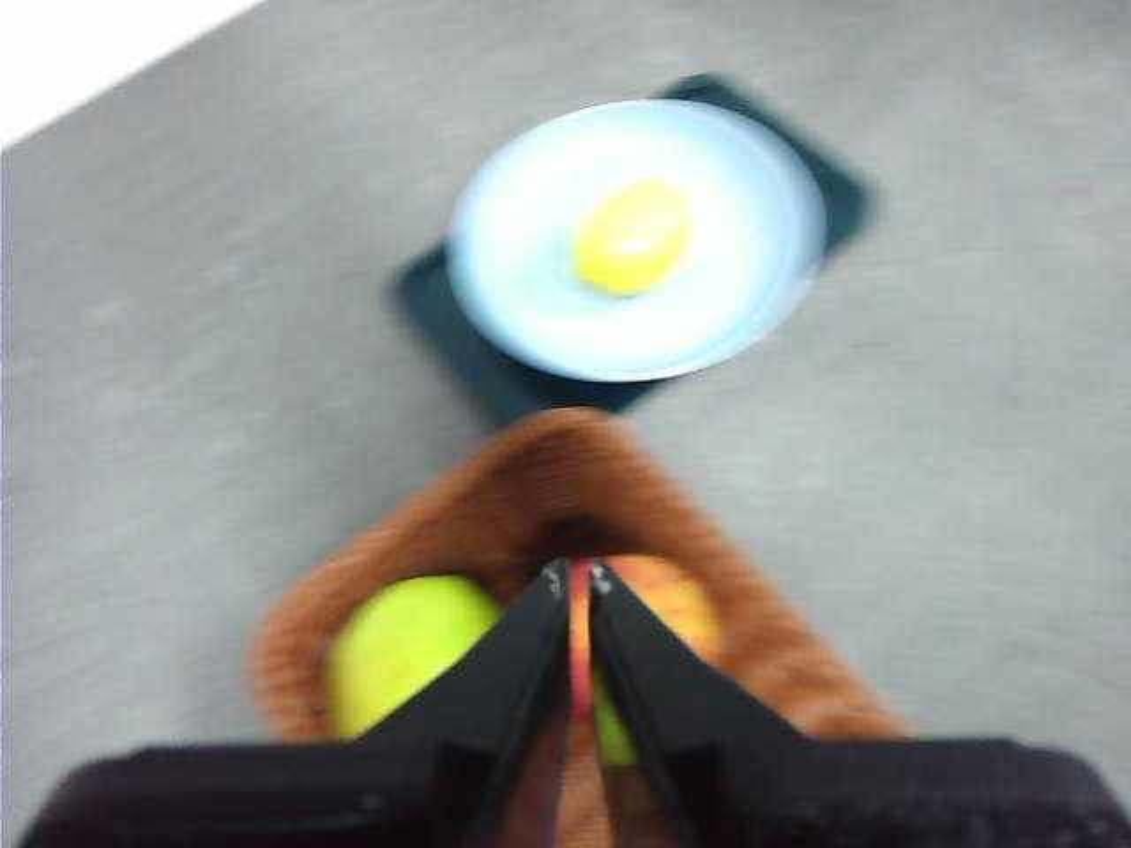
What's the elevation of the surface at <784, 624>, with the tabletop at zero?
approximately 6.3 cm
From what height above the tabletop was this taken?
approximately 40.0 cm
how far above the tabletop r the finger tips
approximately 27.1 cm
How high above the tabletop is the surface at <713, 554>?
approximately 6.4 cm
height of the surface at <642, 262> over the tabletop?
approximately 3.8 cm
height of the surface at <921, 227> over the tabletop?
approximately 0.0 cm
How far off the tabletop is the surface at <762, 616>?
approximately 6.2 cm
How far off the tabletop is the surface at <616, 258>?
approximately 4.4 cm
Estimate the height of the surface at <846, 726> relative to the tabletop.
approximately 5.8 cm
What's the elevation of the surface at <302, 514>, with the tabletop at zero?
approximately 0.0 cm
